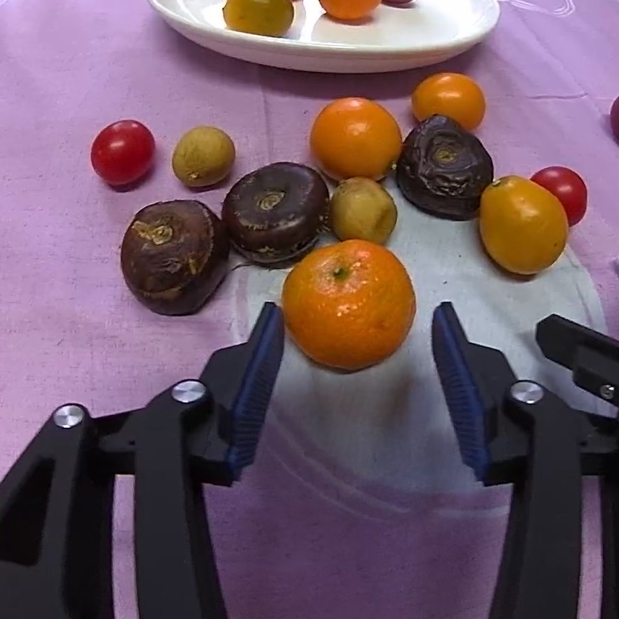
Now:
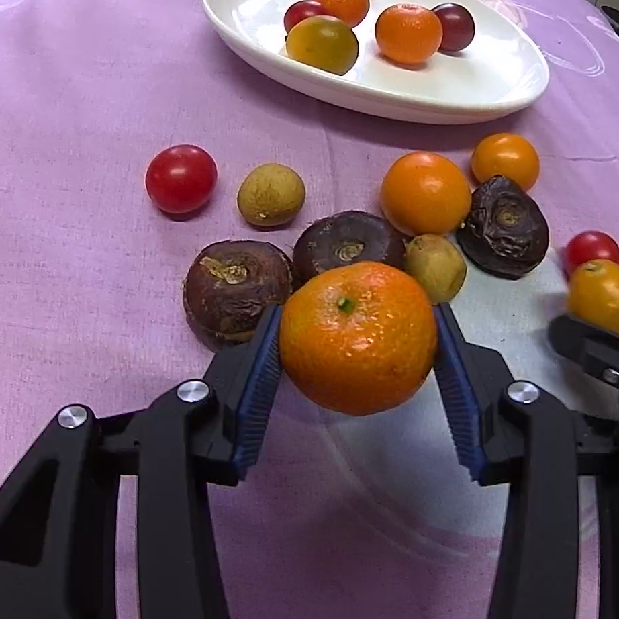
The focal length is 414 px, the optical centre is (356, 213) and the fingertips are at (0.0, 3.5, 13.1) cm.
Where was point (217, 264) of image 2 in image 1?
[145, 226]
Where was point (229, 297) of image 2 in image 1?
[153, 257]
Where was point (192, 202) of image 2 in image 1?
[132, 172]
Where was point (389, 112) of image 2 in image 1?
[329, 66]
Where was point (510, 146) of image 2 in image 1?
[451, 85]
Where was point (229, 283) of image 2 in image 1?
[155, 243]
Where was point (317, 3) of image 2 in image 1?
out of view
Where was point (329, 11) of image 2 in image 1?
out of view
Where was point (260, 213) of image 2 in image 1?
[191, 174]
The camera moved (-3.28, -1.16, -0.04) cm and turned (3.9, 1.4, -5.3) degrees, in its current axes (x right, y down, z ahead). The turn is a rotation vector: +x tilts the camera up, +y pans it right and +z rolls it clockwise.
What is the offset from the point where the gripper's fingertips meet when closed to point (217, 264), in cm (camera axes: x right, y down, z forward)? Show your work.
In image 1: (145, 226)
Lens distortion: too large to triangulate
Depth ≈ 13.5 cm
Right of the camera ≈ -4.8 cm
Down from the camera ≈ 1.7 cm
From the fingertips = (right, down, depth) - fingertips = (-4.8, 1.7, 13.5) - (0.0, 3.5, 13.1) = (-4.8, -1.8, 0.4) cm
Between the fingers? maybe
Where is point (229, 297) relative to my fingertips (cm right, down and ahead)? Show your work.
In image 1: (153, 257)
Lens distortion: too large to triangulate
Depth ≈ 12.6 cm
Right of the camera ≈ -4.0 cm
Down from the camera ≈ 2.7 cm
From the fingertips = (right, down, depth) - fingertips = (-4.0, 2.7, 12.6) - (0.0, 3.5, 13.1) = (-4.0, -0.8, -0.5) cm
Between the fingers? maybe
